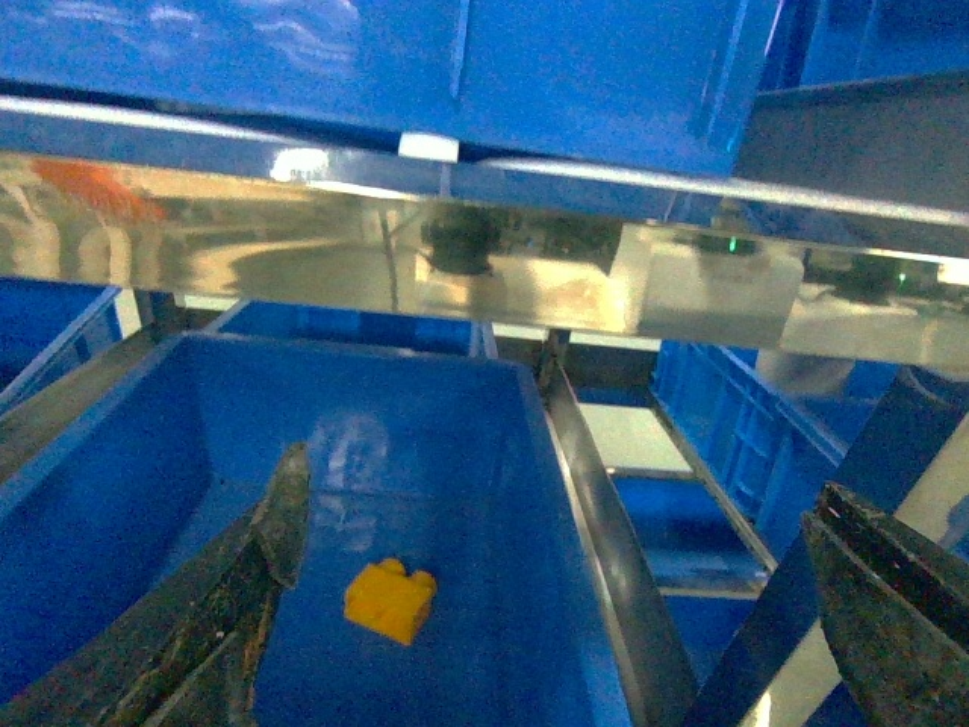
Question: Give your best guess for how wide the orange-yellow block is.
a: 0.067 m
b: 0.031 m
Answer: a: 0.067 m

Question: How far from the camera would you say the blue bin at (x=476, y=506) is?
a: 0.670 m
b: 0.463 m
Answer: a: 0.670 m

